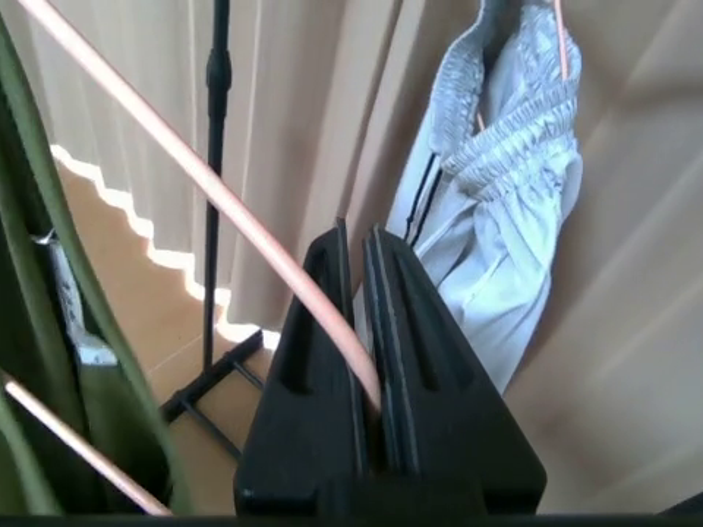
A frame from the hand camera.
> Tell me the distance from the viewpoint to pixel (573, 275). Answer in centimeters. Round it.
66 cm
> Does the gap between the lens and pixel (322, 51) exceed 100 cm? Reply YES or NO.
NO
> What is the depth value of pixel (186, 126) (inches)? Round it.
33 in
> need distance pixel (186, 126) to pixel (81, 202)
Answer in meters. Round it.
0.67 m
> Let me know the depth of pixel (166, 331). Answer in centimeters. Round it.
112 cm
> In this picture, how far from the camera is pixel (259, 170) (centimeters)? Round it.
77 cm
